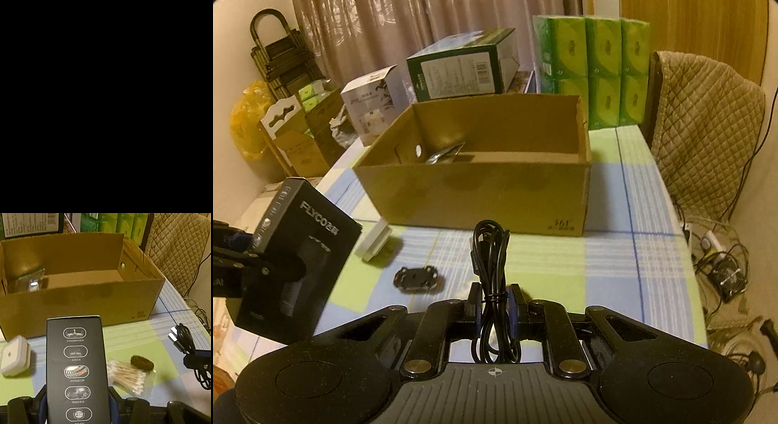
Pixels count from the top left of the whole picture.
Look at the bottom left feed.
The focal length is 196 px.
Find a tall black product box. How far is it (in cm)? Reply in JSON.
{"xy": [76, 370], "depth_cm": 12.8}
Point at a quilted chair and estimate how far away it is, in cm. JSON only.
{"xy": [176, 244], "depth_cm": 75.0}
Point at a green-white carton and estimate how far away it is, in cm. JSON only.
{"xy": [26, 213], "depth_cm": 41.3}
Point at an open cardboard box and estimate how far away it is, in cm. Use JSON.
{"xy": [74, 302], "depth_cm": 34.6}
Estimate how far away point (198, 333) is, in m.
0.446
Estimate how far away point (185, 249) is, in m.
0.777
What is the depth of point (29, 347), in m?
0.349
